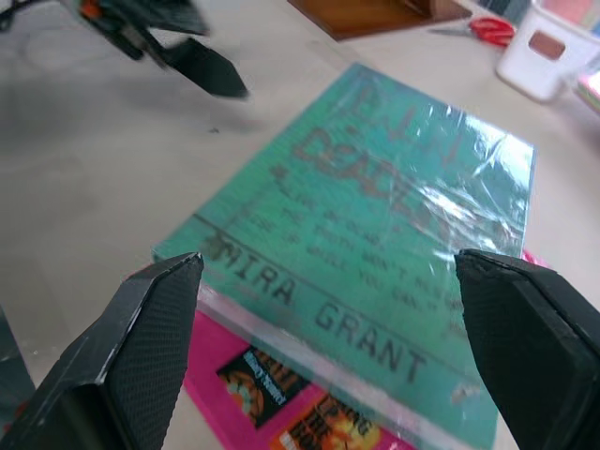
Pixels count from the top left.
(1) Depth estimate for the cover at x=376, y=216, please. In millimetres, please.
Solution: 195 mm
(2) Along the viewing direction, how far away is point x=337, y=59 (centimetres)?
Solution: 42.3 cm
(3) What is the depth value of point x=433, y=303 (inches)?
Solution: 6.8 in
